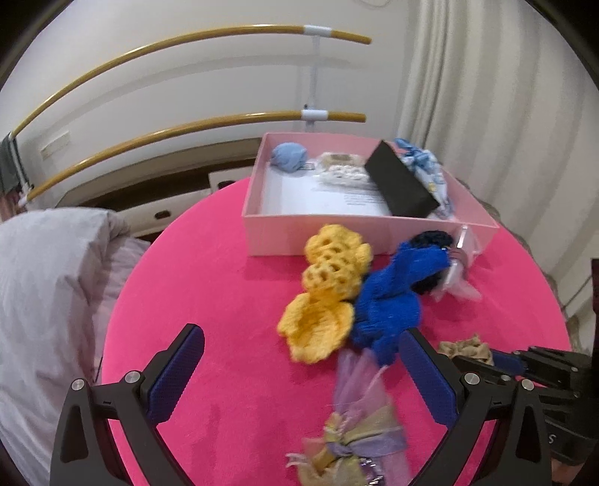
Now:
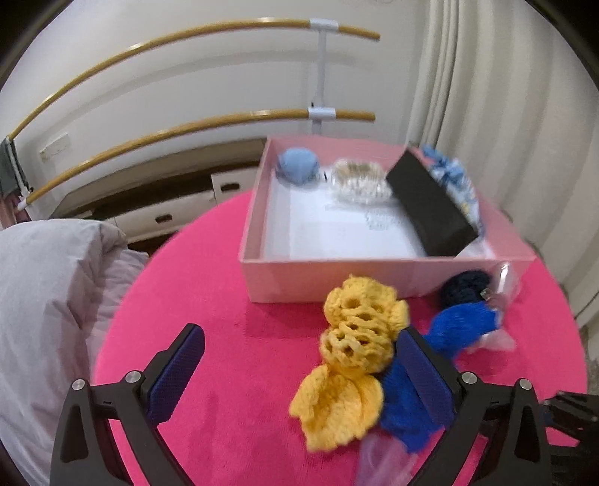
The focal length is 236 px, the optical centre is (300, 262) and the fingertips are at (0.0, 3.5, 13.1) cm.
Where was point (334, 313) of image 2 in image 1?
[312, 251]
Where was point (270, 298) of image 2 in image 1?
[266, 250]
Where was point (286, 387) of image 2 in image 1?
[276, 314]
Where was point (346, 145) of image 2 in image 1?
[331, 138]
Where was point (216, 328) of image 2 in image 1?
[219, 276]
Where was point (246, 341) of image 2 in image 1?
[245, 283]
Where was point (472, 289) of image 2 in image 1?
[430, 244]
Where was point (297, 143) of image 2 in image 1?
[290, 138]
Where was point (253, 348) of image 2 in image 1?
[251, 288]
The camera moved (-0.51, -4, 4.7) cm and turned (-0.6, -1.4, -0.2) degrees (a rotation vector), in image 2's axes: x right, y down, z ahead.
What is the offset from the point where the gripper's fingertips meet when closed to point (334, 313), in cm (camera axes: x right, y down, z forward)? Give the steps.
Same point in image 1: (312, 251)
Lens distortion: small
Without the rotation = (312, 251) rotated by (0.6, 1.4, 0.2) degrees = (318, 249)
Disparity in y = 249 − 313 = -64 px
Pixels from centre = 249 − 262 = -13 px
Depth = (focal length × move down − pixels from centre × move ahead) / disparity = (236 × (-4) − (-13) × 4.7) / (-64) = (-944 − (-61.1)) / (-64) = -882.9 / (-64) = 13.8 cm
Right of the camera = (x − centre x) × depth / focal length = (334 − 300) × 13.8 / 236 = 2.0 cm
Down from the camera = (y − centre y) × depth / focal length = (313 − 262) × 13.8 / 236 = 3.0 cm
Offset = (right, down, depth) − fingertips = (2.0, 3.0, 13.8) − (0.0, 3.5, 13.1) = (2.0, -0.5, 0.7) cm
Between the fingers? maybe
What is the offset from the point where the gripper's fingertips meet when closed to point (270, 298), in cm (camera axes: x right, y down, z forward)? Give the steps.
Same point in image 1: (266, 250)
Lens distortion: small
Without the rotation = (266, 250) rotated by (0.6, 1.4, 0.2) degrees = (272, 247)
Disparity in y = 247 − 298 = -51 px
Pixels from centre = 247 − 262 = -15 px
Depth = (focal length × move down − pixels from centre × move ahead) / disparity = (236 × (-4) − (-15) × 4.7) / (-51) = (-944 − (-70.5)) / (-51) = -873.5 / (-51) = 17.1 cm
Right of the camera = (x − centre x) × depth / focal length = (270 − 300) × 17.1 / 236 = -2.2 cm
Down from the camera = (y − centre y) × depth / focal length = (298 − 262) × 17.1 / 236 = 2.6 cm
Offset = (right, down, depth) − fingertips = (-2.2, 2.6, 17.1) − (0.0, 3.5, 13.1) = (-2.2, -0.9, 4.0) cm
Between the fingers? no
